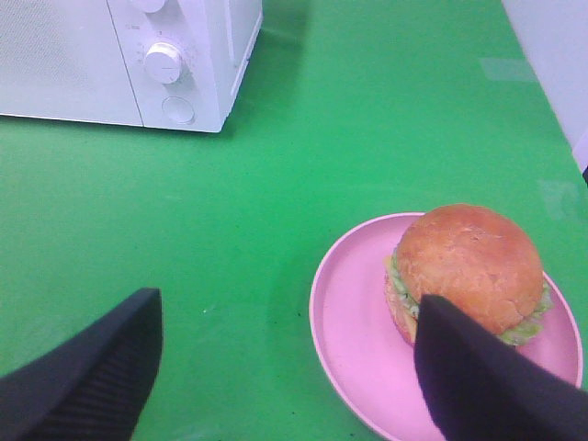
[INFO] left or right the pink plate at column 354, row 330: right
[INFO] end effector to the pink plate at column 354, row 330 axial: 216 mm
